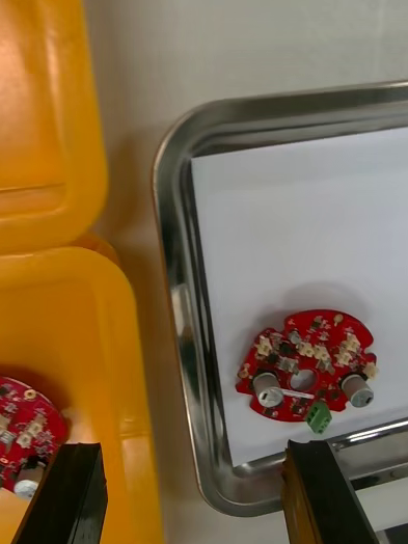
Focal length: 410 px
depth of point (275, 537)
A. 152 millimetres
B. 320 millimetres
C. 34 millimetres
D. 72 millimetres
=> B
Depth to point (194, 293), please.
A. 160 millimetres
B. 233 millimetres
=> B
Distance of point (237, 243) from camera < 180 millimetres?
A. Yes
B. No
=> B
